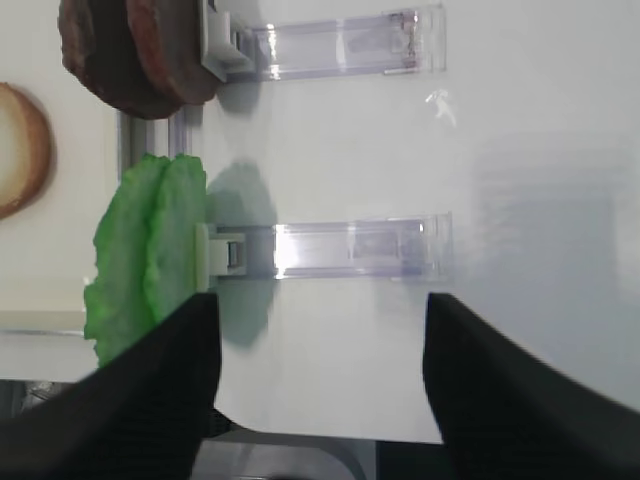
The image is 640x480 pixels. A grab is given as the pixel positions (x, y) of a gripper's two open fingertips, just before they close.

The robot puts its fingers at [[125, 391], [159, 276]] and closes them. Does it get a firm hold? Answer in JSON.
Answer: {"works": false, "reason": "finger_hits_object"}

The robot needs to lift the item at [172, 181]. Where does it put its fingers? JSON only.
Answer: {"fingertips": [[134, 153], [139, 353]]}

